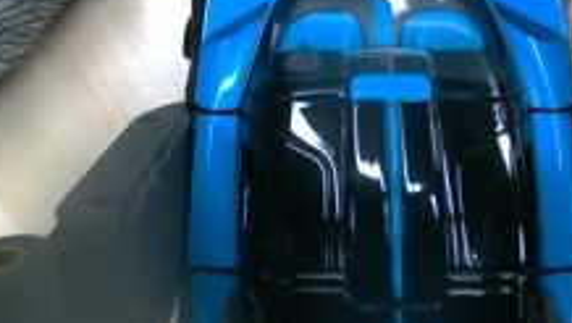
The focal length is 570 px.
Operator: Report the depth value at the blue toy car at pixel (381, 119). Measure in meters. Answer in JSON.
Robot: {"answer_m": 0.070}
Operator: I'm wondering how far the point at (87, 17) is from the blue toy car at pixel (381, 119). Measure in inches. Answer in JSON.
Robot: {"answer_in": 3.4}
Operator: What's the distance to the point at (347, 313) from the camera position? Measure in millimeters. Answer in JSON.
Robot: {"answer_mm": 68}
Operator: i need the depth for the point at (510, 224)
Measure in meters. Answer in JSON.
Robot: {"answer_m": 0.071}
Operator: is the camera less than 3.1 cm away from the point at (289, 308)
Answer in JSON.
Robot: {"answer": false}
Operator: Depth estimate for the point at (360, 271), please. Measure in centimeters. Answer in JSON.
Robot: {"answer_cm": 6.8}
